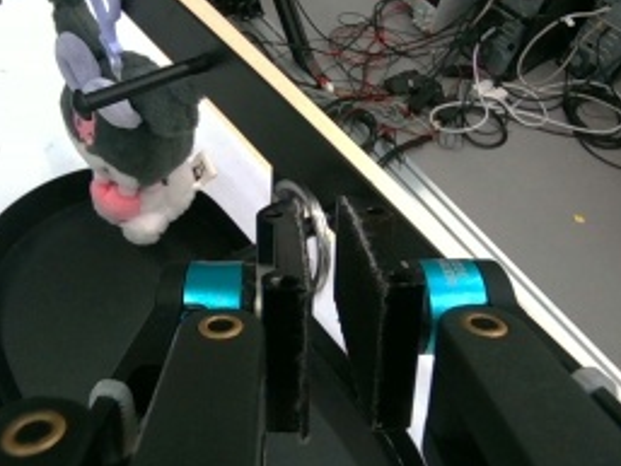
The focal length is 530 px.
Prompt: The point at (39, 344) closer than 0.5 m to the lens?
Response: Yes.

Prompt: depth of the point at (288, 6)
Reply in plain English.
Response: The camera sees the point at (288, 6) at a depth of 1.30 m.

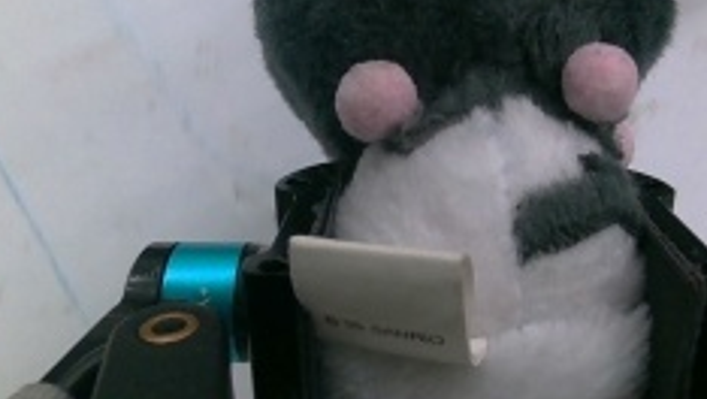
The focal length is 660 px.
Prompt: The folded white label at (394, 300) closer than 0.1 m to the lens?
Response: Yes.

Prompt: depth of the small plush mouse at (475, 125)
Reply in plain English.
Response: The camera sees the small plush mouse at (475, 125) at a depth of 0.07 m.

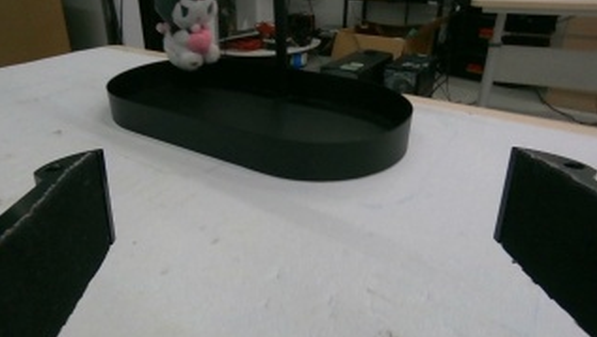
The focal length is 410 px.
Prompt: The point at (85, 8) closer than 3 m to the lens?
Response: Yes.

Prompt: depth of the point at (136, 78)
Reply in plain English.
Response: The camera sees the point at (136, 78) at a depth of 0.43 m.

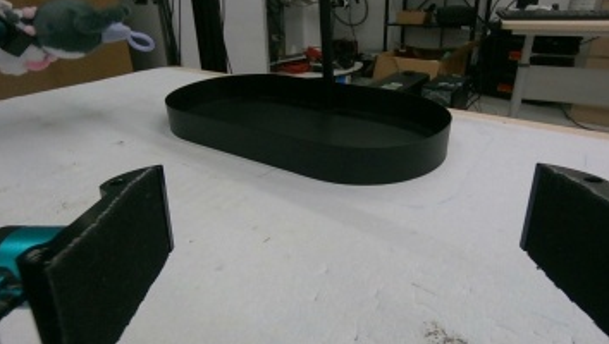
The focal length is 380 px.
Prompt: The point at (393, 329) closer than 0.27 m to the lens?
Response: Yes.

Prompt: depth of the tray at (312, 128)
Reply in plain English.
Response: The camera sees the tray at (312, 128) at a depth of 0.38 m.

